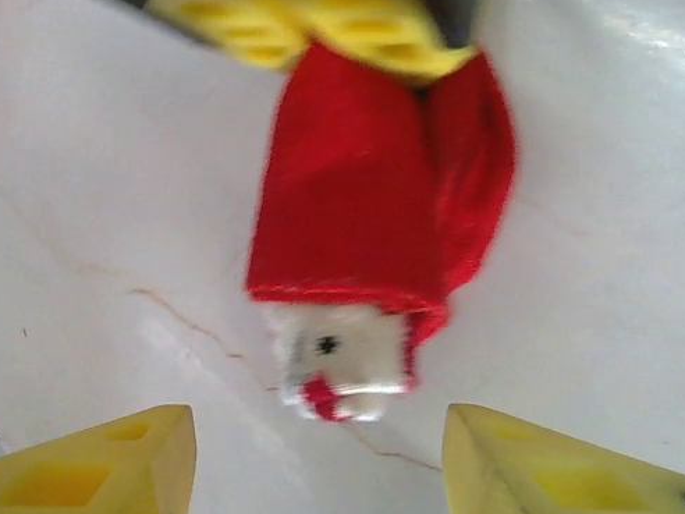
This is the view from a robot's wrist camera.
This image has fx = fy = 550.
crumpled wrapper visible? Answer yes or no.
no
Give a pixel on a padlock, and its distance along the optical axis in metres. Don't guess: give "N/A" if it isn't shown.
N/A
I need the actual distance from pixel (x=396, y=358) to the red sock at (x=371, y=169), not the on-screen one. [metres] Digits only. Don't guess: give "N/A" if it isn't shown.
0.035
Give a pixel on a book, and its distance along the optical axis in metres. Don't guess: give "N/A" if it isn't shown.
N/A
